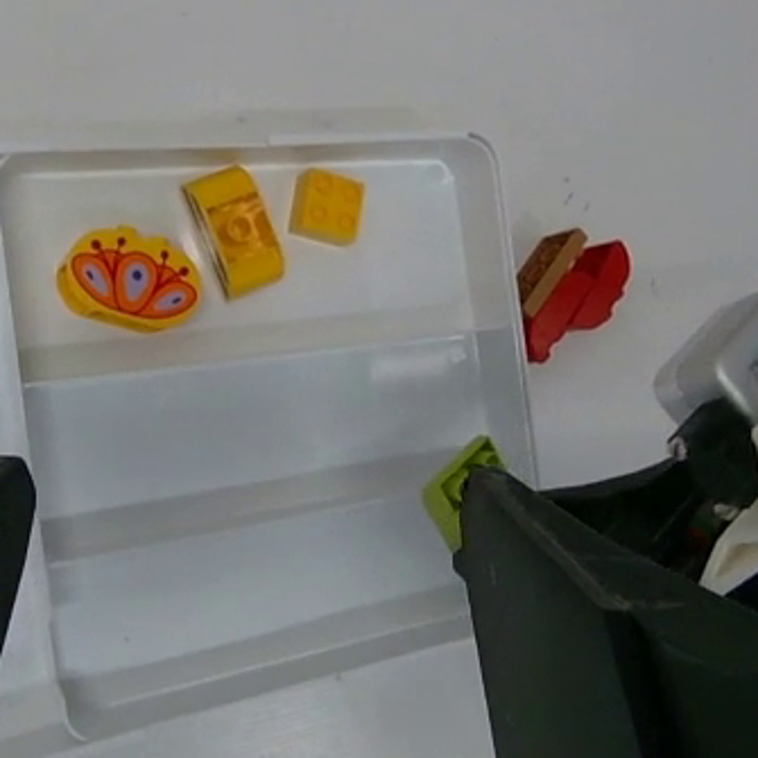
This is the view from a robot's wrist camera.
### To move the yellow brick located at x=236, y=231 off the picture by the shortest route, should it be slid left or right?
left

### If I tell you to grab whichever is farther left in the image, which do you take, the yellow brick located at x=236, y=231 or the orange brick located at x=548, y=261?
the yellow brick

### If someone who confuses left with right were asked to point at the object on the right here, which would they point at, the red brick located at x=589, y=297 or the small yellow-orange brick located at x=326, y=207?
the small yellow-orange brick

### If the frame were rotated by one half-turn, where would the small yellow-orange brick located at x=326, y=207 sit relative to the orange brick located at x=548, y=261, right or left?
right

